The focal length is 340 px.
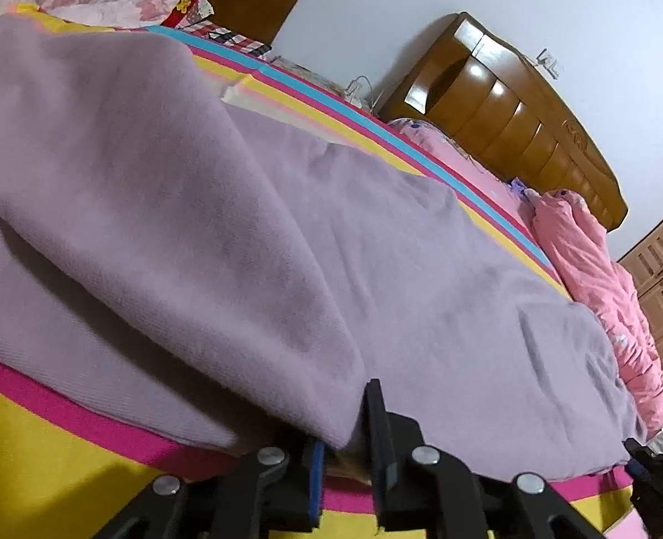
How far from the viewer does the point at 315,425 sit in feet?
0.292

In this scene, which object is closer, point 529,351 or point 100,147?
point 100,147

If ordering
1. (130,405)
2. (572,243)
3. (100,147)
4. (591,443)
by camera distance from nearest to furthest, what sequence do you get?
(130,405) → (100,147) → (591,443) → (572,243)

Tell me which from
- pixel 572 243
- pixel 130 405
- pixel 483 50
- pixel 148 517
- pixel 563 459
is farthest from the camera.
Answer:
pixel 483 50

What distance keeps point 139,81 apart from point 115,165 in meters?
0.048

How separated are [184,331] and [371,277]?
0.361 feet

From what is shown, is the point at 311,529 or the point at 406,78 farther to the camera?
the point at 406,78

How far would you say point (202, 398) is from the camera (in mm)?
100

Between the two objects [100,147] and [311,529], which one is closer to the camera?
[311,529]

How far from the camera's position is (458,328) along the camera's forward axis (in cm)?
19.5

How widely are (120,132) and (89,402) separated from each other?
111 mm

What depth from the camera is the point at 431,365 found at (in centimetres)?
16.5

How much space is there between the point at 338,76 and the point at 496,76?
72.6cm

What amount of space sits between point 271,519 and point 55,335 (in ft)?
0.290

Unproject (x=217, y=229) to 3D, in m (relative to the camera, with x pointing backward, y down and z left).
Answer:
(-0.116, -0.015, 0.040)

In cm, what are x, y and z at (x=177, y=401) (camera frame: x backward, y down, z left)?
(-9.6, 4.1, 5.0)

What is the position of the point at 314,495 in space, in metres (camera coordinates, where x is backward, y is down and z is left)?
(-0.065, 0.050, 0.004)

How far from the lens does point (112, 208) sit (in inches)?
4.43

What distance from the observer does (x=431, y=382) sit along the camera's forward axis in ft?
0.515

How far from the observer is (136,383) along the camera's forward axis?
92mm

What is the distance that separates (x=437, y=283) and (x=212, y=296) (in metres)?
0.148

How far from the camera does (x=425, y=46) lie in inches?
50.42

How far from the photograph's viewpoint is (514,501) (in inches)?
2.12
